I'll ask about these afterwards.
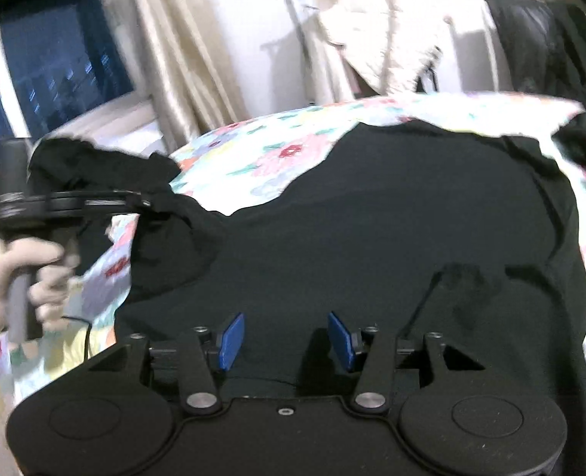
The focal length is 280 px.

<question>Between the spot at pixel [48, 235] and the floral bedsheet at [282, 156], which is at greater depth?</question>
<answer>floral bedsheet at [282, 156]</answer>
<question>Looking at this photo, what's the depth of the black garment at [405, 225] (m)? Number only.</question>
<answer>0.227</answer>
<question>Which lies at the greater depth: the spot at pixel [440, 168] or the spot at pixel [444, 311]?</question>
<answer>spot at pixel [440, 168]</answer>
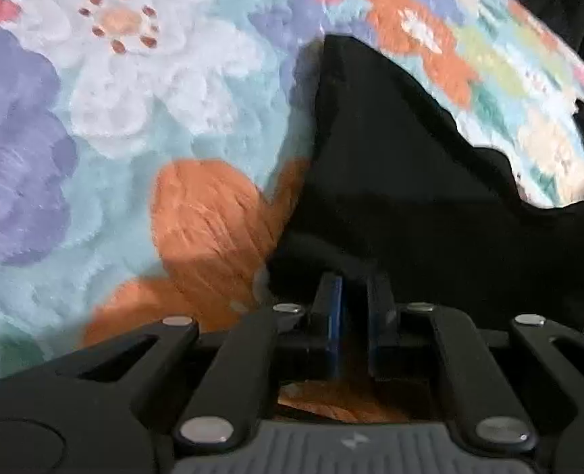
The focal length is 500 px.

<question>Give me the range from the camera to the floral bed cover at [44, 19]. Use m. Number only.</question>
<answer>0.219</answer>
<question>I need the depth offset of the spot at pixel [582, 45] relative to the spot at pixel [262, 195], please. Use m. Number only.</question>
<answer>0.890</answer>
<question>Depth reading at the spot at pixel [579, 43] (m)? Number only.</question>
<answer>1.115</answer>
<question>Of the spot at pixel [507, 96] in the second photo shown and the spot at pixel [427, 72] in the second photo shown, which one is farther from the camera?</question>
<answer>spot at pixel [507, 96] in the second photo shown</answer>
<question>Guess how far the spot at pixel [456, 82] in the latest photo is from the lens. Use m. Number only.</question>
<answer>0.441</answer>
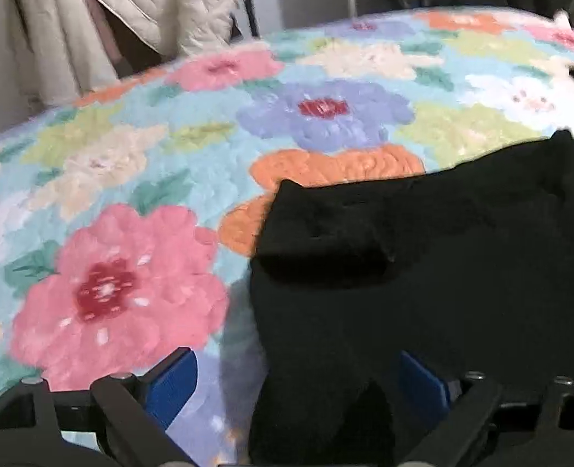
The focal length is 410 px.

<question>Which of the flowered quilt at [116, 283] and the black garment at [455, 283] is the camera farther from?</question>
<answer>flowered quilt</answer>
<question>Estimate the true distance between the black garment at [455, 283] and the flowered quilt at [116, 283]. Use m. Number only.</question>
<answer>0.195</answer>
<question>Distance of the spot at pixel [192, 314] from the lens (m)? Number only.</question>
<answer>0.211</answer>
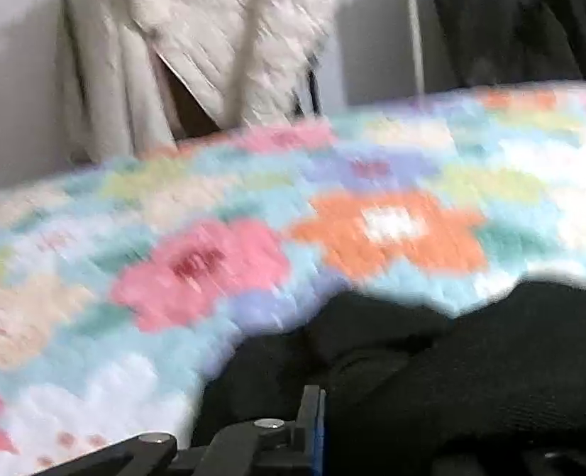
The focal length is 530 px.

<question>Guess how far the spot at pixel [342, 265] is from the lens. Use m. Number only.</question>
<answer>0.407</answer>
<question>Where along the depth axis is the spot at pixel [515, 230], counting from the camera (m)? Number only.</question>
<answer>0.421</answer>
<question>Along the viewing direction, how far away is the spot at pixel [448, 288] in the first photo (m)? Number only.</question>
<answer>0.166</answer>
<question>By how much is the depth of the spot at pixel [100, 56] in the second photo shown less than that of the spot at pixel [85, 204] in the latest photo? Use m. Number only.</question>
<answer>0.429</answer>
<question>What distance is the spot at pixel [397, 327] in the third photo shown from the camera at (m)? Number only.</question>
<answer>0.179</answer>
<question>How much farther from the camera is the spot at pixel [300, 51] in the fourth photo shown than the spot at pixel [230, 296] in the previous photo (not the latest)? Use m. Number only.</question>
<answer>0.753</answer>
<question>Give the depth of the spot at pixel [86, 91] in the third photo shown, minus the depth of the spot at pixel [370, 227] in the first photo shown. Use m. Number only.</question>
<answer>0.492</answer>
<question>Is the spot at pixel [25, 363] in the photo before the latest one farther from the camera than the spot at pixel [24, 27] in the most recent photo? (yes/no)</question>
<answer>no</answer>
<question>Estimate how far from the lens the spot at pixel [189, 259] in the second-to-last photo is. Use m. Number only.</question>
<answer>0.240</answer>
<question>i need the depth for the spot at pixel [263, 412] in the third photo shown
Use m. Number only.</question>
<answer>0.154</answer>
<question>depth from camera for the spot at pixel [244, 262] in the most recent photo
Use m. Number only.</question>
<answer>0.433</answer>
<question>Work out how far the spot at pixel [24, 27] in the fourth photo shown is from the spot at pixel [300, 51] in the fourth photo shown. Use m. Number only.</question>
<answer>0.772</answer>
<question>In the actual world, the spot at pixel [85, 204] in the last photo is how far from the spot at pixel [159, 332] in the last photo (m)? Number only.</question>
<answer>0.362</answer>
